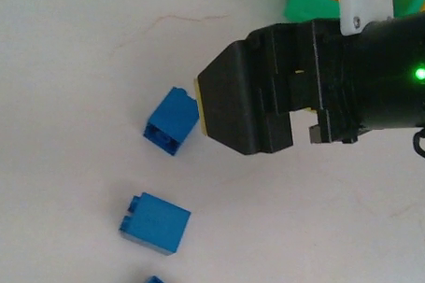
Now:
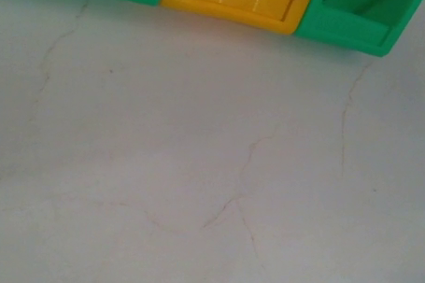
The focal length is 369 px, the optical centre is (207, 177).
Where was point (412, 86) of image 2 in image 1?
out of view
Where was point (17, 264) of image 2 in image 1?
[274, 194]
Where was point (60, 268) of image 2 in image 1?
[296, 206]
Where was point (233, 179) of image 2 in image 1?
[416, 191]
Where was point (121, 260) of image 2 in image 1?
[333, 217]
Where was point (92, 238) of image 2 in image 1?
[318, 195]
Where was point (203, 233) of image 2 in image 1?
[389, 220]
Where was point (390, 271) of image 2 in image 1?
out of view
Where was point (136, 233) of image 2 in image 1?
[345, 203]
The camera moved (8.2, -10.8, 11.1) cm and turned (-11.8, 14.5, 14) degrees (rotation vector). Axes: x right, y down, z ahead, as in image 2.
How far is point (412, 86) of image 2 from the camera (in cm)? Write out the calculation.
Match in image 1: out of view, so can't triangulate
Depth by eye ~ 42.9 cm
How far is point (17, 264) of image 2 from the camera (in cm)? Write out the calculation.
Match in image 1: (274, 194)
Lens distortion: small
Without the rotation = (274, 194) rotated by (11.8, -14.5, -14) degrees = (173, 113)
Shift in x = 173 - 17 = 156 px
Pixels from centre = 173 - 207 = -34 px
Depth = (focal length * move right - pixels from centre * move ahead) / shift = (369 * 8.2 - (-34) * 11.1) / 156 = (3025.8 - (-377.4)) / 156 = 3403.2 / 156 = 21.8 cm
